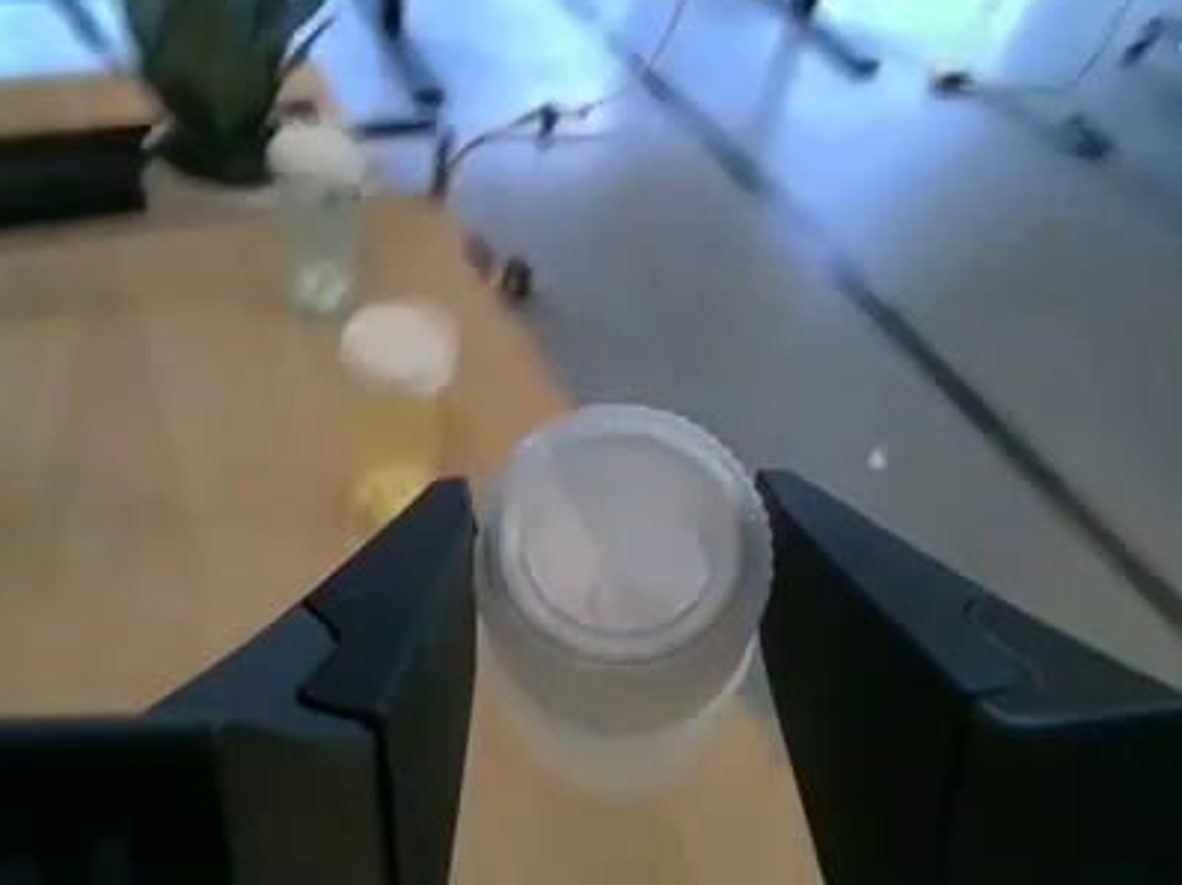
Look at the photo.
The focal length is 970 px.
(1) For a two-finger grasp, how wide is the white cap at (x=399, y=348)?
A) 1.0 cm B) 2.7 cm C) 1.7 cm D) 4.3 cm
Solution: B
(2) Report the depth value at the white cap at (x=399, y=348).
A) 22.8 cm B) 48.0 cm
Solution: A
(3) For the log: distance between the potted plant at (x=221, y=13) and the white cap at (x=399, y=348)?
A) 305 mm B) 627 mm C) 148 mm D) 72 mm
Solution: A
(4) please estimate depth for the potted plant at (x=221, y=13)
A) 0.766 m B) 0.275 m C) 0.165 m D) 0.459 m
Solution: D
